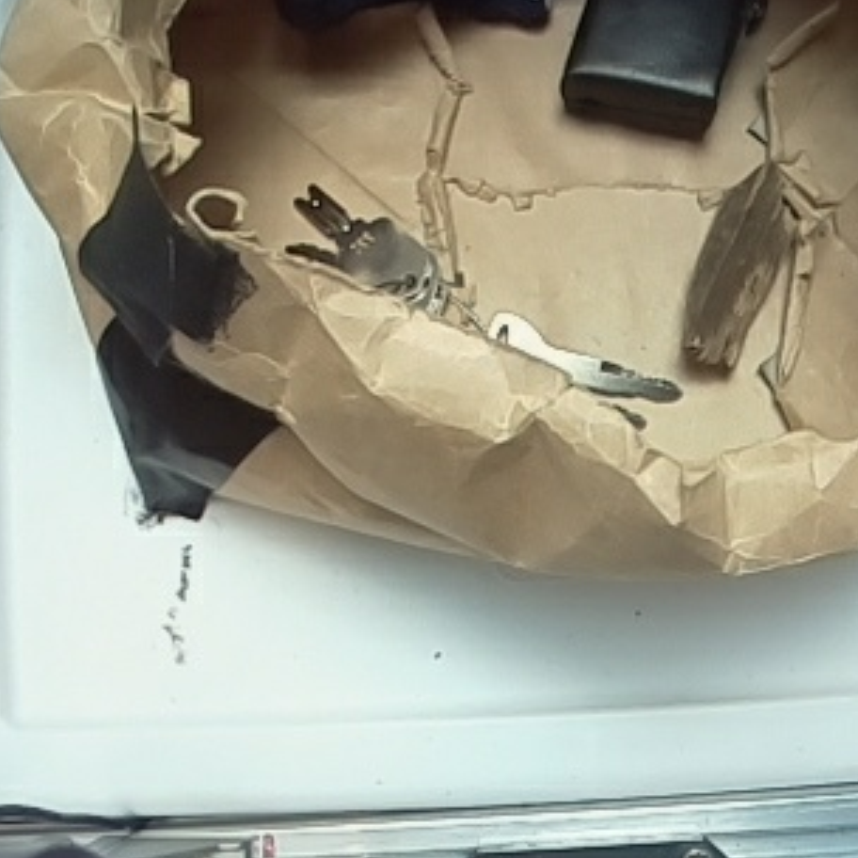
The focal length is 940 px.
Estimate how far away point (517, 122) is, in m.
0.292
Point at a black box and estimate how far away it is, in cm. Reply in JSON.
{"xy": [659, 46], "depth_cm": 27.0}
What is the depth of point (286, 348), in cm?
18.7
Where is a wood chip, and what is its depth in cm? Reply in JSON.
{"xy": [738, 278], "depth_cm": 28.3}
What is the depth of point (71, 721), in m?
0.282
